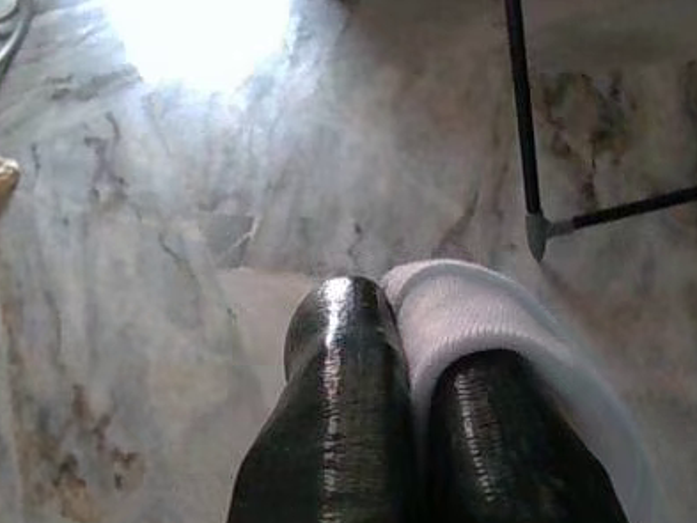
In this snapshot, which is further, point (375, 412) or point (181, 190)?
point (181, 190)

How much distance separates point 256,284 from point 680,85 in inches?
25.64

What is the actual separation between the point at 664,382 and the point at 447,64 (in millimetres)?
594

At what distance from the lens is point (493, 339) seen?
69 millimetres

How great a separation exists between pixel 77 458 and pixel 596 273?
636 millimetres

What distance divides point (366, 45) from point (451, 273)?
1.15 m

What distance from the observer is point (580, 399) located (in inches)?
2.83

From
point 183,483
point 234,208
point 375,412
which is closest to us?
point 375,412

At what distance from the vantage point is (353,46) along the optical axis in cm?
118.9

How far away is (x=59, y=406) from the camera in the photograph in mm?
854

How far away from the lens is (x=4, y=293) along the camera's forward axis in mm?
973

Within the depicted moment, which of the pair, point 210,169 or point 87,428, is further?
point 210,169

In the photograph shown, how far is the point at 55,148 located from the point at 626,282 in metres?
0.87

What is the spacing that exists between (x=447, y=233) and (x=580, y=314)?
196 mm

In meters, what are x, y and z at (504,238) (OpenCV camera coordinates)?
(0.194, -0.028, 0.897)

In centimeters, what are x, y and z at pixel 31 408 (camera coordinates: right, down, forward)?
(-38.0, 17.6, 85.9)

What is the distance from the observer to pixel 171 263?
960 mm

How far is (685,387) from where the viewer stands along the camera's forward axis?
2.459ft

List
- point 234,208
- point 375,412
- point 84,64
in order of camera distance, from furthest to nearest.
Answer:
point 84,64 > point 234,208 > point 375,412

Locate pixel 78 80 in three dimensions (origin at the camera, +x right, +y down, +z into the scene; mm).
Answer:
(-464, -312, 1251)

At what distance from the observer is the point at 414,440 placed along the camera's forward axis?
6.4 cm

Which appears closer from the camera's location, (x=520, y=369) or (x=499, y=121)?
(x=520, y=369)

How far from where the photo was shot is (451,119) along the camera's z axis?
1044mm
